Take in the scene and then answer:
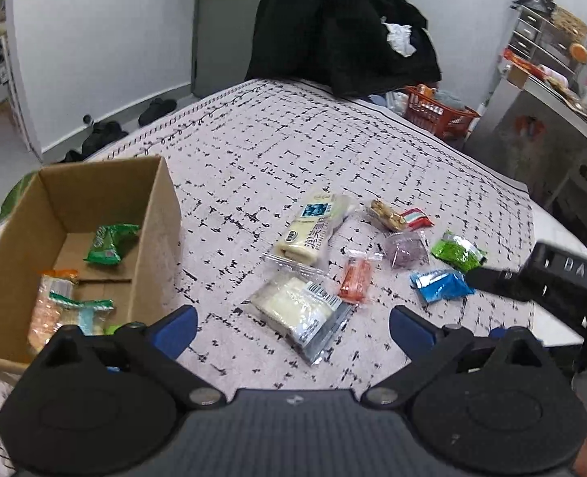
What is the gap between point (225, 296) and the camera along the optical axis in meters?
0.271

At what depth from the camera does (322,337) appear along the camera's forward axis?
236 mm

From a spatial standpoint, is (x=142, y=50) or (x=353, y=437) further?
(x=142, y=50)

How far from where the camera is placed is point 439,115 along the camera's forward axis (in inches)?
21.06

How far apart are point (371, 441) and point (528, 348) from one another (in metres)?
0.062

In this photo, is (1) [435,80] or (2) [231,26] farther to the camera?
(2) [231,26]

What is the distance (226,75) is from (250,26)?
0.306 m

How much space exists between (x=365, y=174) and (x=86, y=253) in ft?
1.236

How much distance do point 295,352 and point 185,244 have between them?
6.37 inches

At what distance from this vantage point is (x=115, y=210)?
27.6 cm

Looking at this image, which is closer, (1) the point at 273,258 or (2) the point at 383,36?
(1) the point at 273,258

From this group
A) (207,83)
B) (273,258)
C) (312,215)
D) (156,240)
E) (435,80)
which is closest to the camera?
(156,240)

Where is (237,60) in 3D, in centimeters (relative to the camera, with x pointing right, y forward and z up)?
(-26.6, 123.3, 83.9)

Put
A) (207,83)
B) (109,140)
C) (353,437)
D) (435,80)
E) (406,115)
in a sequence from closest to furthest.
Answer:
(353,437) < (406,115) < (435,80) < (109,140) < (207,83)

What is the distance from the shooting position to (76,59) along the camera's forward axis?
828 mm

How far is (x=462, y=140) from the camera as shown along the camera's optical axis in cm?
63.2

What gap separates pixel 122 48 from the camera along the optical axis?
38.88 inches

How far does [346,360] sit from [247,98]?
488mm

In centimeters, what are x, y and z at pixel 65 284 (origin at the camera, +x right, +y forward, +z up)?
(-21.0, 21.7, -4.3)

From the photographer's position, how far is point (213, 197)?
353mm

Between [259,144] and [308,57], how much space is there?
0.272 metres

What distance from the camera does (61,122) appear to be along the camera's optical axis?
0.944 metres

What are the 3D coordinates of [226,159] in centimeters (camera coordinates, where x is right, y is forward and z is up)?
(-9.3, 40.1, 10.9)
